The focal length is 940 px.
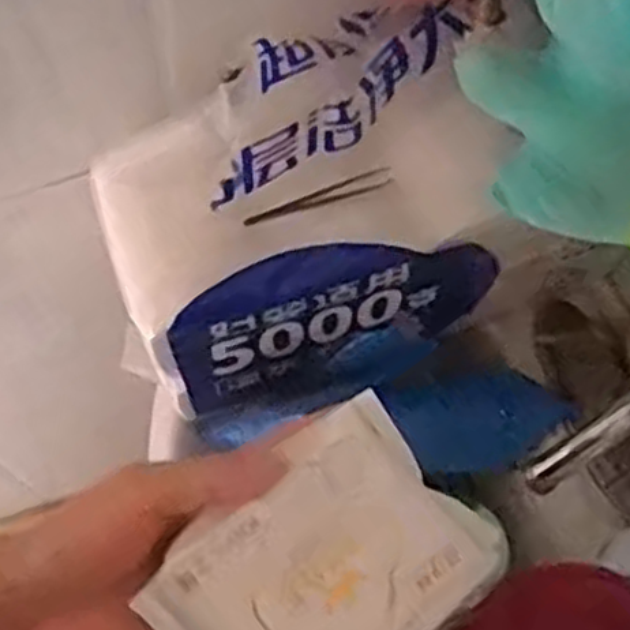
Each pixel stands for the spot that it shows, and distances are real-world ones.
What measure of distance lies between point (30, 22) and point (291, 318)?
22.7cm

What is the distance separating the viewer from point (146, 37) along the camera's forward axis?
0.553 m

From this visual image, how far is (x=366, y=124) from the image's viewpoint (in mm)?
557

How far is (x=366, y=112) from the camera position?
0.553m

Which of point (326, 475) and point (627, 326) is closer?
point (326, 475)

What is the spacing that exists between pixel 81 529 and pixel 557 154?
29.6 cm

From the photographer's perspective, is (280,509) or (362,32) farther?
(362,32)

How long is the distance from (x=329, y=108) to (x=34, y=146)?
194 millimetres

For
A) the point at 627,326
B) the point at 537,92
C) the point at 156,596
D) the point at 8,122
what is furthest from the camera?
the point at 627,326

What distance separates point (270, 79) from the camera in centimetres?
52.1

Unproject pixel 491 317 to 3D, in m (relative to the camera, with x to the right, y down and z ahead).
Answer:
(0.140, 0.003, 0.769)

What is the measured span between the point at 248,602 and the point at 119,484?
0.228ft

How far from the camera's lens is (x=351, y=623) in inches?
13.84

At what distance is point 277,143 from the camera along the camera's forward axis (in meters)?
0.540

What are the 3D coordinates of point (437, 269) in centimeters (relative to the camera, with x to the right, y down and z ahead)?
(7.8, -2.9, 62.5)

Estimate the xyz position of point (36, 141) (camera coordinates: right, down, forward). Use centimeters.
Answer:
(-17.6, -10.9, 59.4)

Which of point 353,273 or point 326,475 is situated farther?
point 353,273

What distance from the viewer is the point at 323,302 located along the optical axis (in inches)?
23.25

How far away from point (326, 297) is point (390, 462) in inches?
9.05

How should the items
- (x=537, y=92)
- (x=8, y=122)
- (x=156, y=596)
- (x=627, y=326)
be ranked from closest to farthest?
(x=156, y=596) → (x=537, y=92) → (x=8, y=122) → (x=627, y=326)

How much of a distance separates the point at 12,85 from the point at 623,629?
0.424 metres

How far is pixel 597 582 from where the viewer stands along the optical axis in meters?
0.376

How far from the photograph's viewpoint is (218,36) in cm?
57.6
